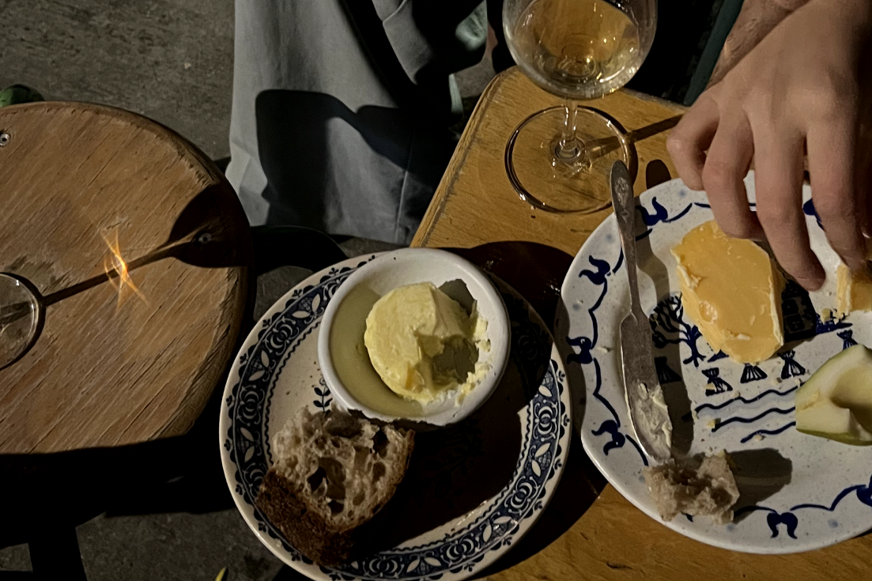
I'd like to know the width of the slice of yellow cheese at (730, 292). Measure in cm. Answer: 5.2cm
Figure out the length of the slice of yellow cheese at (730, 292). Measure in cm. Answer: 7.4cm
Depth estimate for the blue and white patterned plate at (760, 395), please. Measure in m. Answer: 0.770m
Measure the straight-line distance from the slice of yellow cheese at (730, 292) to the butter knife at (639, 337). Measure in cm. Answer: 5.1cm
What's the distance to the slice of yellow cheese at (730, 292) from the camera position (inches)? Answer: 30.5in
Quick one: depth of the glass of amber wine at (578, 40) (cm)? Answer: 80.8cm
